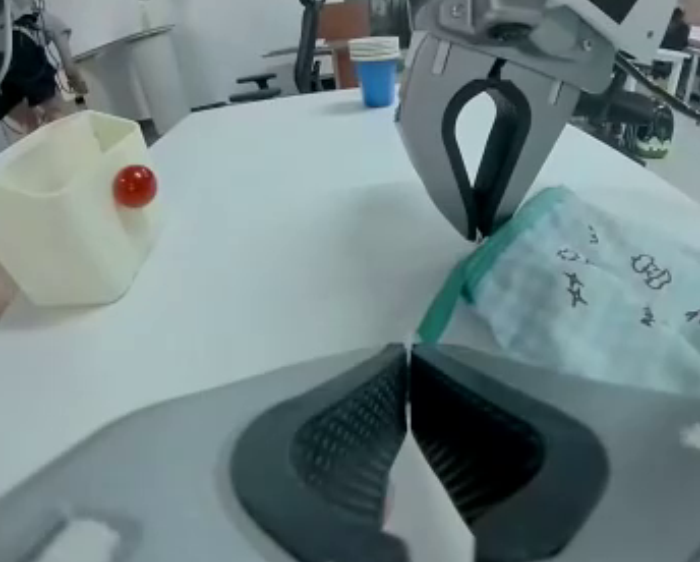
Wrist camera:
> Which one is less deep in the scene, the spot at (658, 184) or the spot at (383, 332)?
spot at (383, 332)
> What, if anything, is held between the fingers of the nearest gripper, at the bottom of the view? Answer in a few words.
Nothing that can be seen
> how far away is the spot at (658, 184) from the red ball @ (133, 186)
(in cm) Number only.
43.0
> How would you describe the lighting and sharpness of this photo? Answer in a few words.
Bright, slightly soft and blurry
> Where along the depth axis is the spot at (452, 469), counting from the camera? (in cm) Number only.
8.9
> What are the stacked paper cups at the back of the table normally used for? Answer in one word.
Drinking
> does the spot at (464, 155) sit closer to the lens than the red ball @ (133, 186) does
No.
